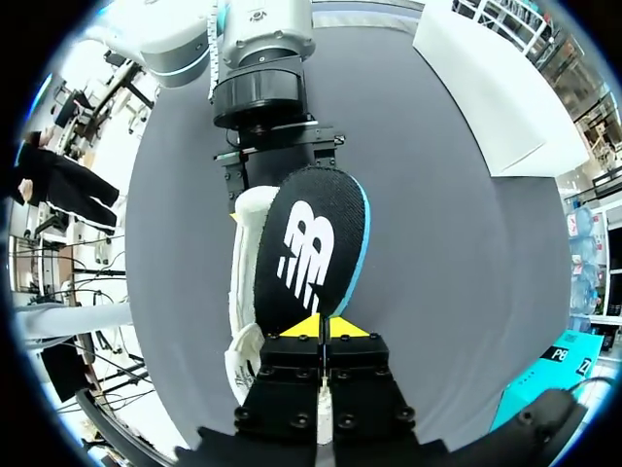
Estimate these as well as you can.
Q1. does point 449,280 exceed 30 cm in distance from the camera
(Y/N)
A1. N

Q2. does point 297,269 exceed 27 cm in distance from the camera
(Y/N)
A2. N

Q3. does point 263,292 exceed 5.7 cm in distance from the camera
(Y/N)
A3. Y

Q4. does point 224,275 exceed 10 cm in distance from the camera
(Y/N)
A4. Y

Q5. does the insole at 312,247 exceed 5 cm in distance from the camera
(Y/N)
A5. Y

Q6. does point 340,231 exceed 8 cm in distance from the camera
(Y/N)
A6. Y

